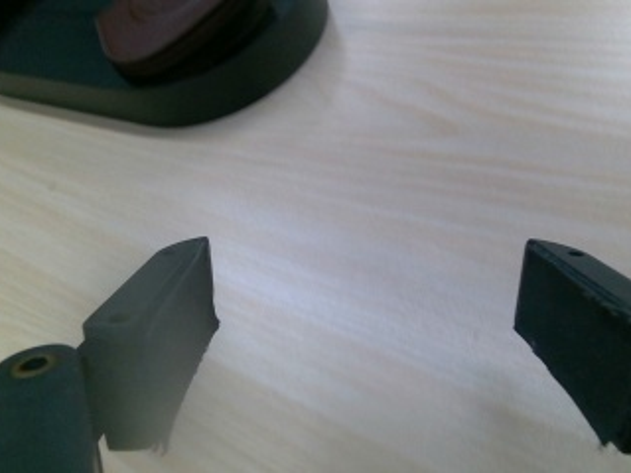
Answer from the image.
Input: Calculate the distance from pixel (42,302) to pixel (30,71). (Unit: cm) Roughly is fine. Digits only.
Output: 21
Input: Pixel (279,424) and pixel (215,81): how much farther off is the second one (cm)? Roughly is fine. Digits only.
Output: 6
Input: distance from camera to pixel (30,71) (cm)? Roughly is fine. Digits only.
Output: 32
